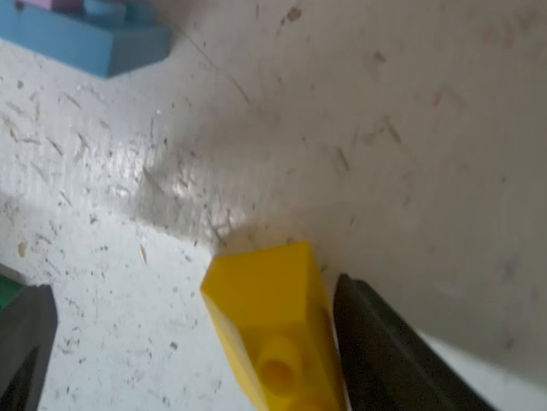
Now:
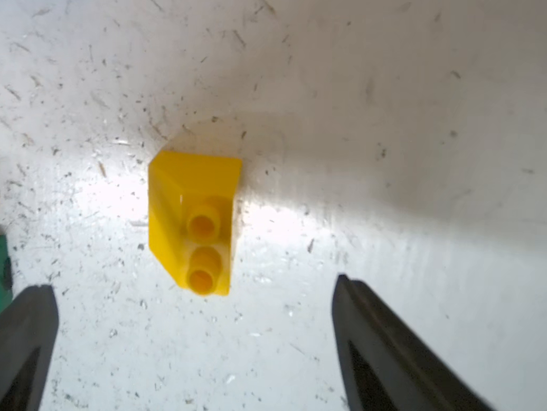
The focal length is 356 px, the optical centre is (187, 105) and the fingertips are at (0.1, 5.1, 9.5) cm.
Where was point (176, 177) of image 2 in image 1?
[228, 308]
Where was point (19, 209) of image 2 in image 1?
[45, 266]
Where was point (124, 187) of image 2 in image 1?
[166, 280]
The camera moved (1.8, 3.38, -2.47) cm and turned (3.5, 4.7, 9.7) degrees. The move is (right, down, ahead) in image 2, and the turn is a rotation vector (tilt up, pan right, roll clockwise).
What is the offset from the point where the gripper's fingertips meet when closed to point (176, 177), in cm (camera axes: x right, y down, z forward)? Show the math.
Same point in image 1: (228, 308)
Lens distortion: small
Without the rotation = (228, 308) rotated by (-3.5, -4.7, -9.7) degrees = (236, 328)
Parallax in y = 328 - 177 = 151 px
Pixels from centre = 328 - 105 = 223 px
Depth = (focal length * move down - pixels from centre * move ahead) / parallax = (356 * 3.38 - 223 * (-2.47)) / 151 = (1203.28 - (-550.81)) / 151 = 1754.09 / 151 = 11.6 cm
Right of the camera ≈ -0.3 cm
Down from the camera ≈ 2.2 cm
From the fingertips = (right, down, depth) - fingertips = (-0.3, 2.2, 11.6) - (0.1, 5.1, 9.5) = (-0.4, -2.9, 2.1) cm
Between the fingers? no
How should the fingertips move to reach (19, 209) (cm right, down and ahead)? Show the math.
Same point in image 1: (45, 266)
Lens distortion: small
Without the rotation = (45, 266) rotated by (-3.5, -4.7, -9.7) degrees = (38, 325)
Parallax in y = 325 - 209 = 116 px
Pixels from centre = 325 - 105 = 220 px
Depth = (focal length * move down - pixels from centre * move ahead) / parallax = (356 * 3.38 - 220 * (-2.47)) / 116 = (1203.28 - (-543.4)) / 116 = 1746.68 / 116 = 15.1 cm
Right of the camera ≈ -7.1 cm
Down from the camera ≈ 4.1 cm
From the fingertips = (right, down, depth) - fingertips = (-7.1, 4.1, 15.1) - (0.1, 5.1, 9.5) = (-7.2, -1.0, 5.6) cm
Between the fingers? no
